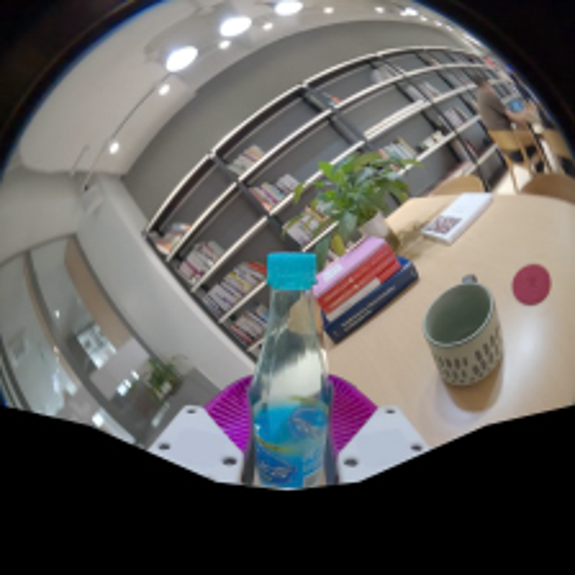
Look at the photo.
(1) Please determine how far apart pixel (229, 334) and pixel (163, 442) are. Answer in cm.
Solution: Approx. 225 centimetres
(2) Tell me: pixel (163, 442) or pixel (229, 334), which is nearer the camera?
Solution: Pixel (163, 442)
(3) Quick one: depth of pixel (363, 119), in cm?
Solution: Approx. 167 centimetres
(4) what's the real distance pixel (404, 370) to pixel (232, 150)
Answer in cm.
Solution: Approx. 232 centimetres
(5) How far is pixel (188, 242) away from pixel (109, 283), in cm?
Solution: Approx. 120 centimetres
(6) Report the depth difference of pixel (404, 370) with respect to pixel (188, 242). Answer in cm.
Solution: Approx. -185 centimetres
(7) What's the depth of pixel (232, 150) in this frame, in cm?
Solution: Approx. 190 centimetres
